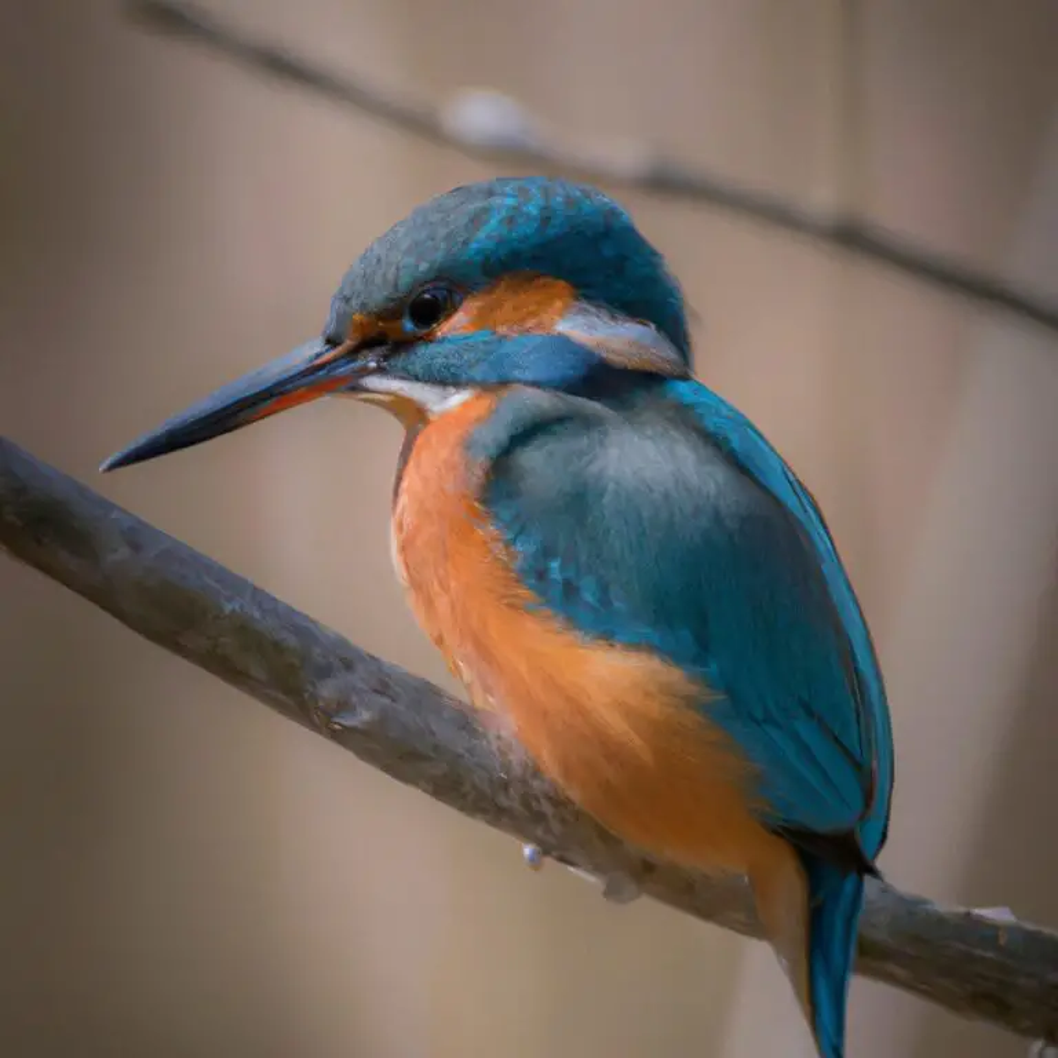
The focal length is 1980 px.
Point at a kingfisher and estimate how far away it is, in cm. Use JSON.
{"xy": [612, 548], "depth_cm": 26.9}
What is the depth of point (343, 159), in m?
0.350
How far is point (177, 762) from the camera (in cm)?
34.9
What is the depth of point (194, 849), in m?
0.344
